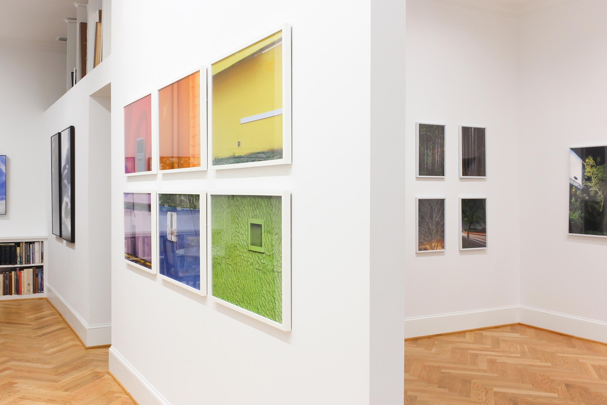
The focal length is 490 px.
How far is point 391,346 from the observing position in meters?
1.56

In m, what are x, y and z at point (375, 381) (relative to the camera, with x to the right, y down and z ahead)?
(0.22, 0.55, 1.52)

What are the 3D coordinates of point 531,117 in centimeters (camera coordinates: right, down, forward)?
(242, -90, 532)

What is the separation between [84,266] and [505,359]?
3.96 metres

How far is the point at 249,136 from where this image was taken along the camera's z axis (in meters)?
2.06

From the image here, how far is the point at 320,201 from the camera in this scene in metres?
1.72

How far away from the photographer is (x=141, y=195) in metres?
3.23

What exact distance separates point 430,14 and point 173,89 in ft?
10.5

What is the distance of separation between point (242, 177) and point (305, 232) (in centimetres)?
51

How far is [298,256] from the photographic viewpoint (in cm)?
183

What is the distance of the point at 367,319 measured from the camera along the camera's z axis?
151 centimetres

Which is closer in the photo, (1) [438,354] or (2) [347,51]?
(2) [347,51]

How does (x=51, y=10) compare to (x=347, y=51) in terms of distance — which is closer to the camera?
(x=347, y=51)

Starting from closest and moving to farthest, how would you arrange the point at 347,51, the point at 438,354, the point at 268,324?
the point at 347,51
the point at 268,324
the point at 438,354

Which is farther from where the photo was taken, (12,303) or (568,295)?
(12,303)

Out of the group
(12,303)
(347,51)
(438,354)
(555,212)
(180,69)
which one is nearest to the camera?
(347,51)

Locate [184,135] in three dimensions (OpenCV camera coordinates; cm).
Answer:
(-64, -36, 263)

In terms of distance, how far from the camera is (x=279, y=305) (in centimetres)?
190

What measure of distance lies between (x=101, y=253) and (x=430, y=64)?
12.1 feet

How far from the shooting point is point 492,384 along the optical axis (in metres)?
3.72

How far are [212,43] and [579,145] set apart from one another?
4.05 m

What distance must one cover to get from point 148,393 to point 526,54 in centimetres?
496

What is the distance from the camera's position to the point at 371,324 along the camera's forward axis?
151cm
